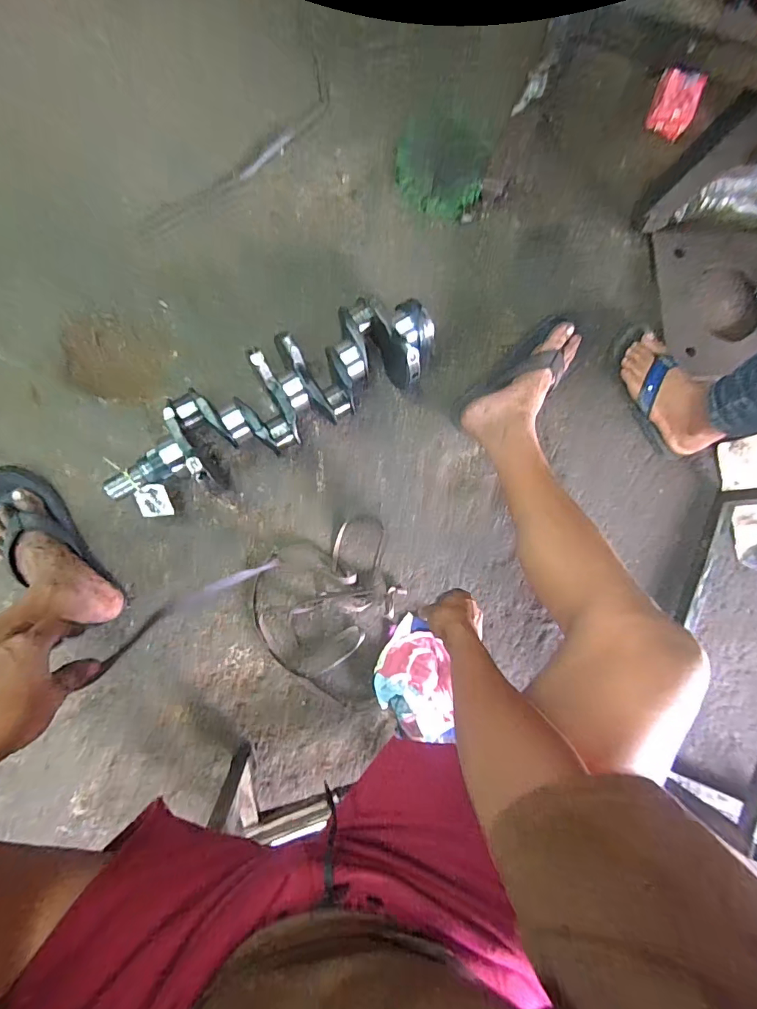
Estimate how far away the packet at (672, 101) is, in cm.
85.7
